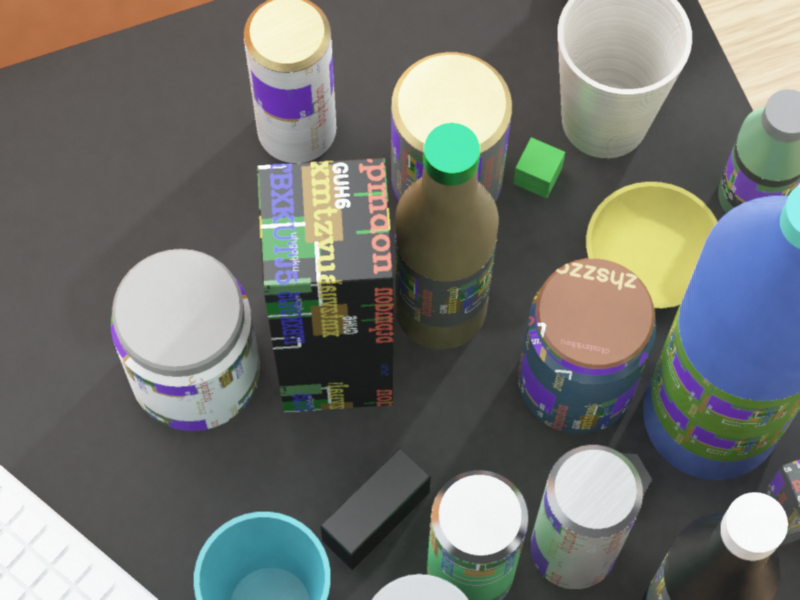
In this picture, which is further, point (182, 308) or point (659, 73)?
point (659, 73)

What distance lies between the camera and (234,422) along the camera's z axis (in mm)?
1172

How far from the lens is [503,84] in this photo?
1140 millimetres

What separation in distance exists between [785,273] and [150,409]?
0.427m

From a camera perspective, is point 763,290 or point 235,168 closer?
point 763,290

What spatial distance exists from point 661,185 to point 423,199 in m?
0.239

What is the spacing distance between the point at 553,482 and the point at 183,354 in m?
0.227

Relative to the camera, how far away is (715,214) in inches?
48.33

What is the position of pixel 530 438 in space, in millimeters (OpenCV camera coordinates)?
(83, 88, 1169)

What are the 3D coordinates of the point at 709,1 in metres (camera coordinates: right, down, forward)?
(0.344, -0.332, 2.052)

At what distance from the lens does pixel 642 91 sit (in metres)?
1.132

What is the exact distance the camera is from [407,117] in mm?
1130

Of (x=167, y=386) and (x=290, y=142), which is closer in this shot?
(x=167, y=386)

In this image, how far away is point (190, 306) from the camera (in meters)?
1.082

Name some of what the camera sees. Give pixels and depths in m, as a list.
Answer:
- bowl (652,236): 1.217 m

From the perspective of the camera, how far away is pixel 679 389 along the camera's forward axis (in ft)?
3.498

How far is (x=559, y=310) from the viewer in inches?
42.21

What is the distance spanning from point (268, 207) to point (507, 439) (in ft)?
0.859
